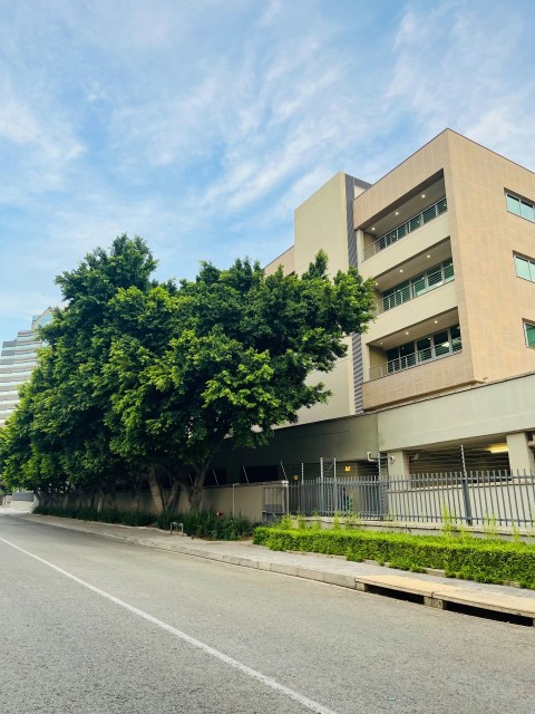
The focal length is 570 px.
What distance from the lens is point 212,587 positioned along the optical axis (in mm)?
9859

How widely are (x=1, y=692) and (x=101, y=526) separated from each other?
26.8 meters

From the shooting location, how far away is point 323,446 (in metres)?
26.4

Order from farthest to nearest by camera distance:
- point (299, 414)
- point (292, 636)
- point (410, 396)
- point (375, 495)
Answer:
point (299, 414) → point (410, 396) → point (375, 495) → point (292, 636)

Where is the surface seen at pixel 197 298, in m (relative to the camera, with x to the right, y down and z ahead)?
(-2.54, -2.14, 20.66)

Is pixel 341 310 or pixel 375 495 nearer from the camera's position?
pixel 375 495

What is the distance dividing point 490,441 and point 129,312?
1459 cm

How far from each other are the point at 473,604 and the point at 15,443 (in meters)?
42.9

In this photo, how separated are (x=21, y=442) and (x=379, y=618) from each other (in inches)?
1663

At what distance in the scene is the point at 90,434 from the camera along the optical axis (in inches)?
1054

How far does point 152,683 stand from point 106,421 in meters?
19.1

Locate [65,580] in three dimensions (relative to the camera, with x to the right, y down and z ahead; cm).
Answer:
(-355, 393, 994)

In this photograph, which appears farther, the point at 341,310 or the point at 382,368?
the point at 382,368

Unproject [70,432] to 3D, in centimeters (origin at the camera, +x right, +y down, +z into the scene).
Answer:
(-939, 359, 2698)

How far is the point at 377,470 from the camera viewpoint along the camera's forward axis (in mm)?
24516

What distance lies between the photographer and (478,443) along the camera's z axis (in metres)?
21.5

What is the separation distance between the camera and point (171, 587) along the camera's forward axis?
378 inches

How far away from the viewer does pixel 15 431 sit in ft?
142

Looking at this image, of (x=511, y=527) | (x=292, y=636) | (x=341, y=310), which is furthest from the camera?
(x=341, y=310)

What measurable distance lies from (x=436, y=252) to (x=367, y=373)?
22.0ft

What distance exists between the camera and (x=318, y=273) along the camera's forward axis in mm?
22609

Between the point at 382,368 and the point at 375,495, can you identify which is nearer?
the point at 375,495

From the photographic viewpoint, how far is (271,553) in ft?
50.3
